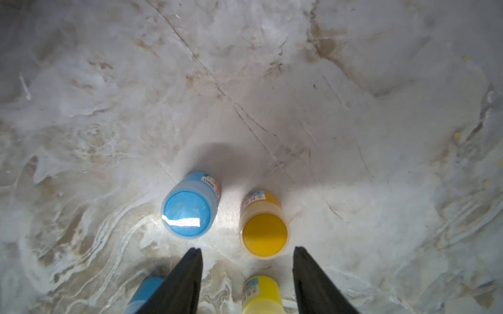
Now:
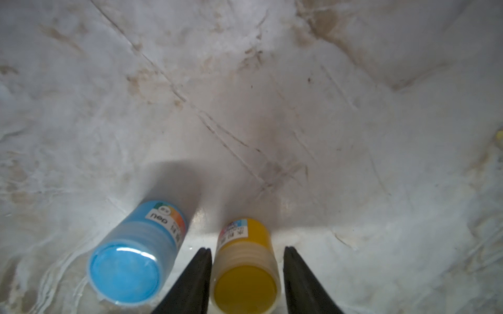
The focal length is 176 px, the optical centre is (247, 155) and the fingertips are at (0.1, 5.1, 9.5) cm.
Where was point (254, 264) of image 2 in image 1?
[272, 213]
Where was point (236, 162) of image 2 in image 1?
[258, 143]
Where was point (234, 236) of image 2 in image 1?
[255, 199]
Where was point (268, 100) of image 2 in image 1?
[284, 98]
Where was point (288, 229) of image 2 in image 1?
[293, 199]
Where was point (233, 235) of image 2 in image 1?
[255, 198]
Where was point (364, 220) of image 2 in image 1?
[353, 196]
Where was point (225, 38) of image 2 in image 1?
[257, 53]
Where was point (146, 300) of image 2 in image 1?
[198, 235]
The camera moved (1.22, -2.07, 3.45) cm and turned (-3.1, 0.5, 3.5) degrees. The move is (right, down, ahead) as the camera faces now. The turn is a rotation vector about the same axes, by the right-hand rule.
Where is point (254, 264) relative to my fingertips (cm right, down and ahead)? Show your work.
In image 1: (272, 213)
Lens distortion: small
With the camera's turn undone = (272, 213) rotated by (3.1, -0.5, -3.5) degrees = (273, 201)
Parallax in y = 201 - 264 = -63 px
Pixels from centre = 201 - 155 = 46 px
Depth = (focal length * move down - pixels from centre * move ahead) / parallax = (176 * (-2.07) - 46 * 3.45) / (-63) = (-364.32 - 158.7) / (-63) = -523.02 / (-63) = 8.3 cm
Right of the camera ~ 0.3 cm
Down from the camera ~ 4.8 cm
From the fingertips = (right, down, depth) - fingertips = (0.3, 4.8, 8.3) - (0.1, 5.1, 9.5) = (0.2, -0.3, -1.2) cm
Between the fingers? yes
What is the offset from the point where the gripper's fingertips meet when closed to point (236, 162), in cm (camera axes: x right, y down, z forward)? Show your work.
In image 1: (258, 143)
Lens distortion: small
With the camera's turn undone = (258, 143) rotated by (3.1, -0.5, -3.5) degrees = (255, 133)
Parallax in y = 133 - 162 = -29 px
Pixels from centre = 133 - 155 = -22 px
Depth = (focal length * move down - pixels from centre * move ahead) / parallax = (176 * (-2.07) - (-22) * 3.45) / (-29) = (-364.32 - (-75.9)) / (-29) = -288.42 / (-29) = 9.9 cm
Right of the camera = (x - centre x) * depth / focal length = (236 - 247) * 9.9 / 176 = -0.6 cm
Down from the camera = (y - centre y) * depth / focal length = (162 - 155) * 9.9 / 176 = 0.4 cm
From the fingertips = (right, down, depth) - fingertips = (-0.6, 0.4, 9.9) - (0.1, 5.1, 9.5) = (-0.7, -4.7, 0.4) cm
Between the fingers? no
